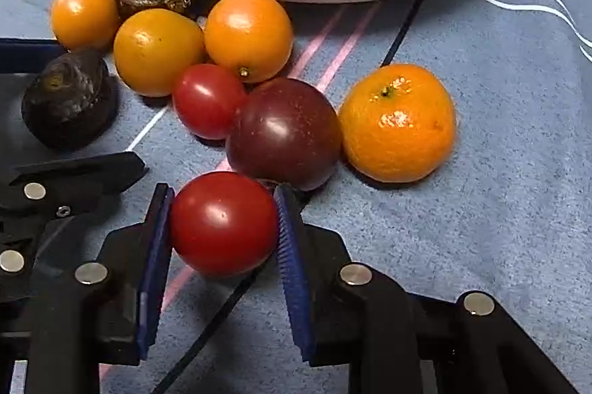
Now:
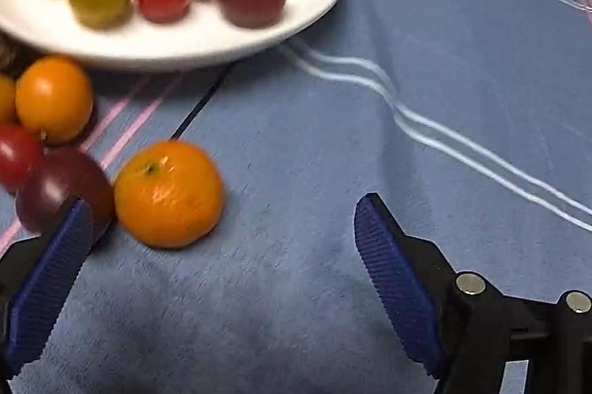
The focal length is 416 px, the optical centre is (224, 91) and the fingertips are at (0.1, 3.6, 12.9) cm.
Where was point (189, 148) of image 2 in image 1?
[420, 69]
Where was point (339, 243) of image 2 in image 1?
[560, 169]
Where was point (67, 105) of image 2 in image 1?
[269, 37]
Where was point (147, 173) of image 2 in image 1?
[383, 97]
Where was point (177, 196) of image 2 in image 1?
[420, 118]
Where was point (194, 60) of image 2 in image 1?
out of view
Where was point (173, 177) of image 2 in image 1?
[413, 98]
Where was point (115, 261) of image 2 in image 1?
[343, 206]
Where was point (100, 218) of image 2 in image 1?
[331, 156]
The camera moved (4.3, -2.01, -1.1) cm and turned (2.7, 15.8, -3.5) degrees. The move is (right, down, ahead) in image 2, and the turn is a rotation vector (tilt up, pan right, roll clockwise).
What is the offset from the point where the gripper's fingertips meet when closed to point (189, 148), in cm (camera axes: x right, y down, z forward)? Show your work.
Same point in image 1: (420, 69)
Lens distortion: too large to triangulate
Depth by eye ~ 16.0 cm
Right of the camera = (x - centre x) * depth / focal length = (189 - 224) * 16.0 / 416 = -1.3 cm
Down from the camera = (y - centre y) * depth / focal length = (148 - 91) * 16.0 / 416 = 2.2 cm
From the fingertips = (right, down, depth) - fingertips = (-1.3, 2.2, 16.0) - (0.1, 3.6, 12.9) = (-1.4, -1.4, 3.1) cm
Would closing now pinch that exact spot? no
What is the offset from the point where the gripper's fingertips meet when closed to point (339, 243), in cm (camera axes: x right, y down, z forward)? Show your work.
Same point in image 1: (560, 169)
Lens distortion: too large to triangulate
Depth by eye ~ 16.1 cm
Right of the camera ~ 4.8 cm
Down from the camera ~ 6.4 cm
From the fingertips = (right, down, depth) - fingertips = (4.8, 6.4, 16.1) - (0.1, 3.6, 12.9) = (4.7, 2.8, 3.2) cm
Would closing now pinch that exact spot? no
